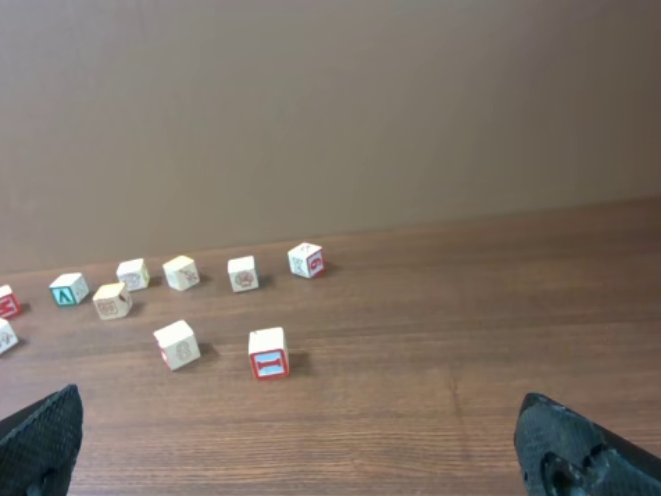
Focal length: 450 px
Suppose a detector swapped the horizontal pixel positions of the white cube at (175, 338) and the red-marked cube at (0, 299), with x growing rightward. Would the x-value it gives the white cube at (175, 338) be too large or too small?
Too small.

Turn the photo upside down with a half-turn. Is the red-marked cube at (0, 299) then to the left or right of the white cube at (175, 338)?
Right.

